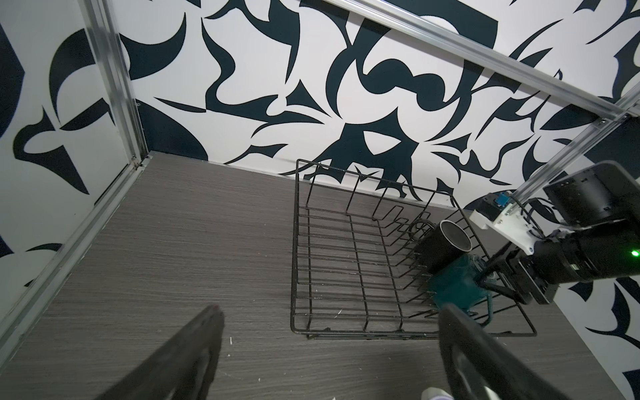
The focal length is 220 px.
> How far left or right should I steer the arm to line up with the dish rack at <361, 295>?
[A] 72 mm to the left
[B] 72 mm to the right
B
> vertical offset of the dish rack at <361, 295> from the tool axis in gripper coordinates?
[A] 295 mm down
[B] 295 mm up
A
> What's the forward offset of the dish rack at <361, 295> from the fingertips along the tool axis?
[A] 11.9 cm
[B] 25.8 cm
B
